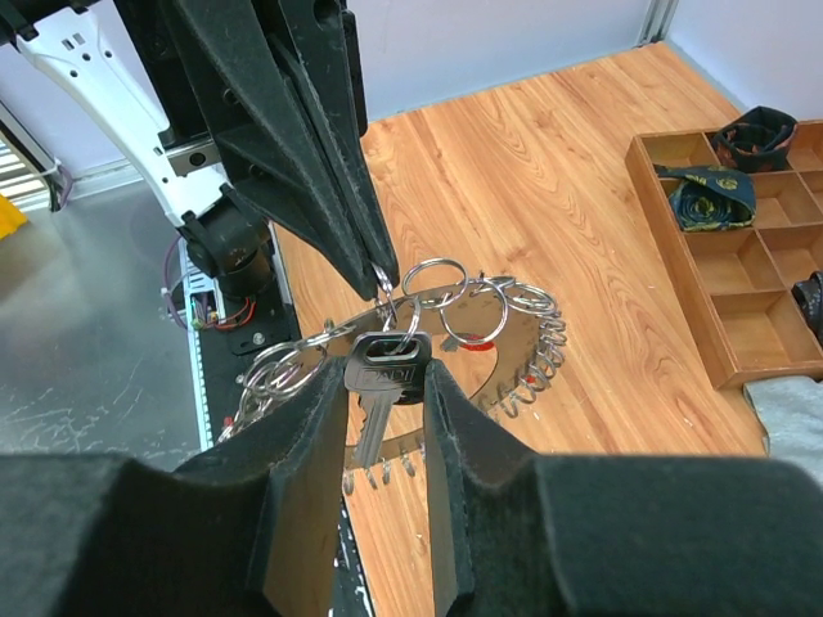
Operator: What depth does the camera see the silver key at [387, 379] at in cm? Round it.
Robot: 15
